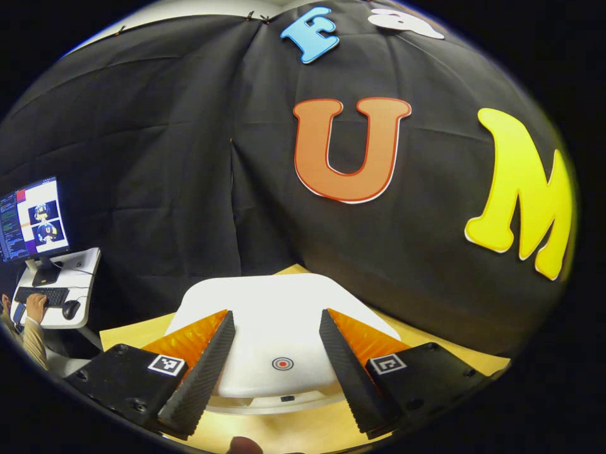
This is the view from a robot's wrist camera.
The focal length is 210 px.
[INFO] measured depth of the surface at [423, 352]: 6.5 cm
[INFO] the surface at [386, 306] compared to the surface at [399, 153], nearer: the surface at [399, 153]
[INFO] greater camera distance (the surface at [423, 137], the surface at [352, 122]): the surface at [352, 122]
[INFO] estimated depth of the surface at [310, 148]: 51.6 cm
